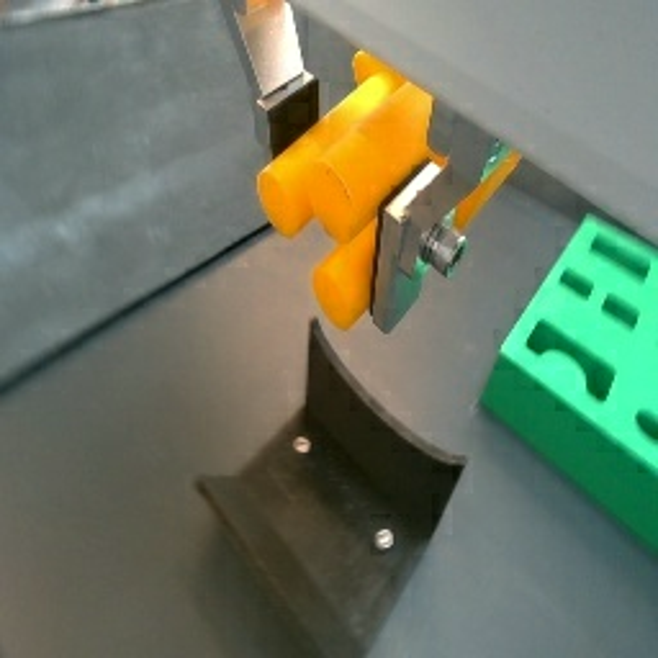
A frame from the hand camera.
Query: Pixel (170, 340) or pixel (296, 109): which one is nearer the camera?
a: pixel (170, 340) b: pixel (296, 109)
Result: b: pixel (296, 109)
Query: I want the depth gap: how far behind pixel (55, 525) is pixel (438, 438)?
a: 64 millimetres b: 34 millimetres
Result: a: 64 millimetres
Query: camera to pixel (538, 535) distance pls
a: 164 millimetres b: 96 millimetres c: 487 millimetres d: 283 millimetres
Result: d: 283 millimetres
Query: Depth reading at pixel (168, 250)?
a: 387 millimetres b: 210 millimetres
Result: a: 387 millimetres
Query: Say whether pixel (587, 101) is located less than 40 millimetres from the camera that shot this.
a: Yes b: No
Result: b: No
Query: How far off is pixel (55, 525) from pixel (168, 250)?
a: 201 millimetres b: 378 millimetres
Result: a: 201 millimetres
